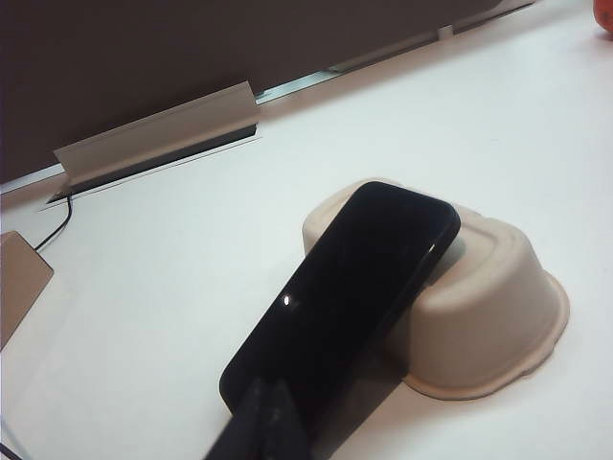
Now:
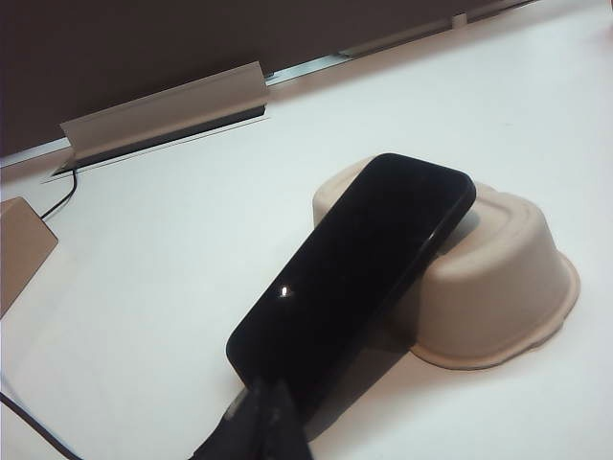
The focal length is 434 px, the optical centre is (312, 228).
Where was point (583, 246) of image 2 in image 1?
[573, 266]
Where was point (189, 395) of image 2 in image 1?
[185, 433]
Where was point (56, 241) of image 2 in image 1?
[52, 271]
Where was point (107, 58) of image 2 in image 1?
[98, 85]
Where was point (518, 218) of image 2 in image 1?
[504, 246]
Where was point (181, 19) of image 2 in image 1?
[170, 43]
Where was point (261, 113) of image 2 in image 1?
[253, 133]
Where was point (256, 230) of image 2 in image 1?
[249, 256]
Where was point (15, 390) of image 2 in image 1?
[14, 433]
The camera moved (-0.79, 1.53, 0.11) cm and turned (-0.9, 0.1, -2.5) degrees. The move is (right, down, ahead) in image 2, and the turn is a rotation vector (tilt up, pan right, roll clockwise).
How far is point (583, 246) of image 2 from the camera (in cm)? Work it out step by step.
In image 1: (573, 266)
Lens distortion: small
Corrected for the turn = (573, 266) rotated by (0.9, -0.1, 2.5) degrees = (570, 270)
Parallax in y = 270 − 246 = 24 px
Pixels from centre = 270 − 228 = 42 px
Depth = (focal length × move down − pixels from centre × move ahead) ÷ parallax = (434 × 1.53 − 42 × 0.11) ÷ 24 = (664.02 − 4.62) ÷ 24 = 659.4 ÷ 24 = 27.5 cm
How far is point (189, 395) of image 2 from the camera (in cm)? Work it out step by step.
In image 1: (185, 433)
Lens distortion: small
Corrected for the turn = (185, 433) rotated by (0.9, -0.1, 2.5) degrees = (176, 419)
Parallax in y = 419 − 395 = 24 px
Pixels from centre = 419 − 228 = 191 px
Depth = (focal length × move down − pixels from centre × move ahead) ÷ parallax = (434 × 1.53 − 191 × 0.11) ÷ 24 = (664.02 − 21.01) ÷ 24 = 643.01 ÷ 24 = 26.8 cm
